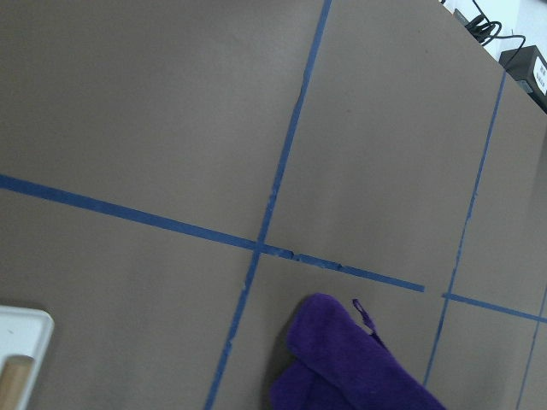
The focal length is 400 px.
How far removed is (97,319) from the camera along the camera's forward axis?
33.9 centimetres

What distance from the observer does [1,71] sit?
28.3 cm

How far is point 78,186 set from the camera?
1.050 ft

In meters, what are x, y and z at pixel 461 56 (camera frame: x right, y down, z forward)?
(0.294, -0.235, 0.620)

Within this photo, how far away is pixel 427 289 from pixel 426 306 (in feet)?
0.091

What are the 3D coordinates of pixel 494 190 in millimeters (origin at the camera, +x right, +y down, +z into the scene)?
(400, -30, 721)

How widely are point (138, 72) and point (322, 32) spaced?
0.728 ft

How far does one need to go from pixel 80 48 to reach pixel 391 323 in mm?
512

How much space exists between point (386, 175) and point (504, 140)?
33.4 cm

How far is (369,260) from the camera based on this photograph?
538 millimetres

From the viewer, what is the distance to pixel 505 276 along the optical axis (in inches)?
30.73

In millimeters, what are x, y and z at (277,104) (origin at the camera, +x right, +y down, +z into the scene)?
(4, -110, 425)

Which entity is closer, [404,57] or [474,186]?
[404,57]

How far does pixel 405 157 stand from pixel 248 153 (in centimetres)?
26.2

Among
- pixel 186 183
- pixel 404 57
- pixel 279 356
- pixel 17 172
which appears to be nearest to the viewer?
pixel 17 172

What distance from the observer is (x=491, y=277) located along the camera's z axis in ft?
2.452

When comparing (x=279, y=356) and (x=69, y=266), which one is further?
(x=279, y=356)

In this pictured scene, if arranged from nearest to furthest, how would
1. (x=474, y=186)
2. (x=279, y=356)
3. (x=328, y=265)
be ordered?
(x=279, y=356)
(x=328, y=265)
(x=474, y=186)

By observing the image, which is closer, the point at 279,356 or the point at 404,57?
the point at 279,356

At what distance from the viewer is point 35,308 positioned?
311 millimetres

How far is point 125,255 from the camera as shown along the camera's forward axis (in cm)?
34.7

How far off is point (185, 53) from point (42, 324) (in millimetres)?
258

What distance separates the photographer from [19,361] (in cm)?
22.2
